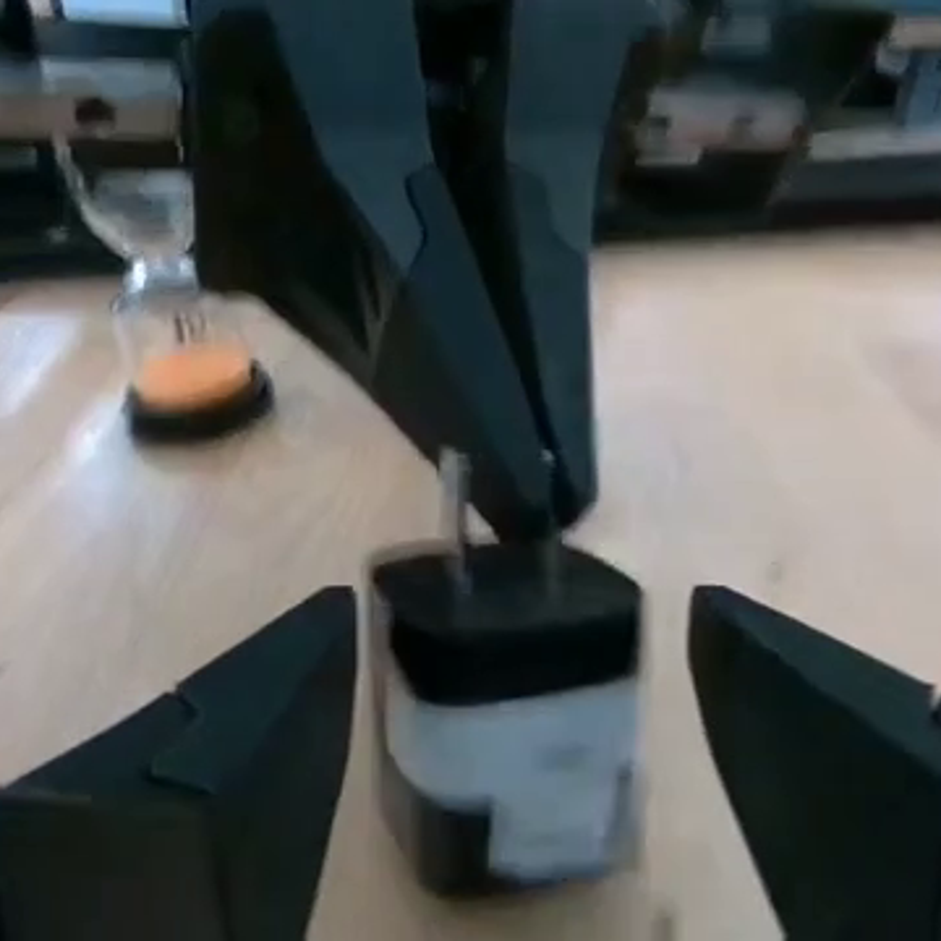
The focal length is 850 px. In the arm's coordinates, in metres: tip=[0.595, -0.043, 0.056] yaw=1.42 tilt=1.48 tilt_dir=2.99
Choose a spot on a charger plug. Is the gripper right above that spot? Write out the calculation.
Charger plug: pixel (503, 707)
Where the gripper would land: (523, 620)
Error right in the image ~ -0.003 m
Error up in the image ~ -0.014 m
Image right, in the arm's axes = (cos(yaw), sin(yaw)) = (cos(1.42), sin(1.42)) = (0.150, 0.989)
Image up, in the arm's axes = (-sin(yaw), cos(yaw)) = (-0.989, 0.150)
Move = error right * image right + error up * image up = -0.003 * (0.150, 0.989) + (-0.014) * (-0.989, 0.150) = (0.013, -0.005) m
Goal = tip + move = (0.595, -0.043) + (0.013, -0.005) = (0.608, -0.048) m
Length of the move = sqrt(0.013**2 + (-0.005)**2) = 0.014 m
Lined up (within 0.02 m)? 0.014 < 0.02, so yes
